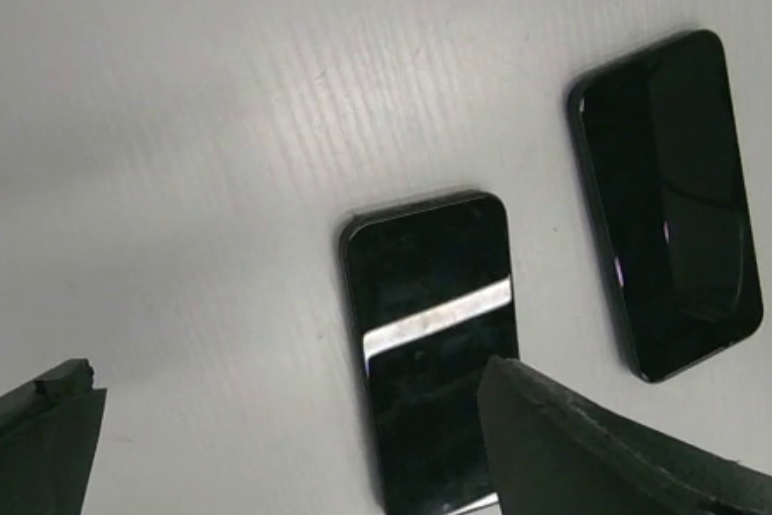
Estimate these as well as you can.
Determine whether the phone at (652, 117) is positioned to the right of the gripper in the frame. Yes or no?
Yes

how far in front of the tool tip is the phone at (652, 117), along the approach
The phone at (652, 117): 0.15 m.

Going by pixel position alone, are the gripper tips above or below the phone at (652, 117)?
The gripper tips appear below the phone at (652, 117) in the photo.

